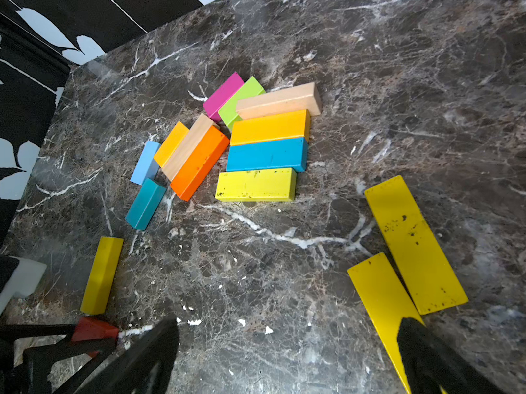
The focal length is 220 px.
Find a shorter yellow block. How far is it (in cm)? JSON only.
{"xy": [260, 185], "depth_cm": 22.4}
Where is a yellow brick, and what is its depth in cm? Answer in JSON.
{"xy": [383, 294], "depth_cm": 15.8}
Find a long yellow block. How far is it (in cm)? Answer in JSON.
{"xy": [434, 286], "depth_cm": 14.7}
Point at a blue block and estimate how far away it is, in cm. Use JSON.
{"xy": [282, 153], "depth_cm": 22.3}
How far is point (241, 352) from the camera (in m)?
0.202
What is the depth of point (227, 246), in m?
0.239
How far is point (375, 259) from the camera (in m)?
0.165
